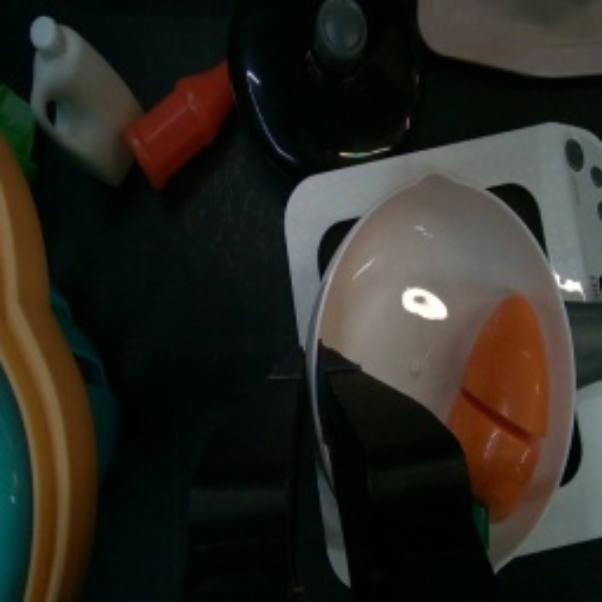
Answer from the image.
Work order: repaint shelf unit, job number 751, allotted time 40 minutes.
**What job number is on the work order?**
Job number 751

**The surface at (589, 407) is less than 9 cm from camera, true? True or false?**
False

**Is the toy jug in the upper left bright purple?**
No, the jug in the upper left is whitish.

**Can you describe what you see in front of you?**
I see what looks like a toy kitchen set on a dark surface, with a pale pan on a white stove and an orange toy vegetable inside the pan. Near the top are a whitish jug, a red-orange piece and a shiny black lid with a grey knob. Part of an orange-rimmed teal object shows at the left edge.

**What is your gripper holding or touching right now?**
The rim of the pale pan

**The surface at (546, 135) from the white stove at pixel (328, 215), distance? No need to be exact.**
11 cm

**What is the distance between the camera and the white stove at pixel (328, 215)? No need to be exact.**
18 cm

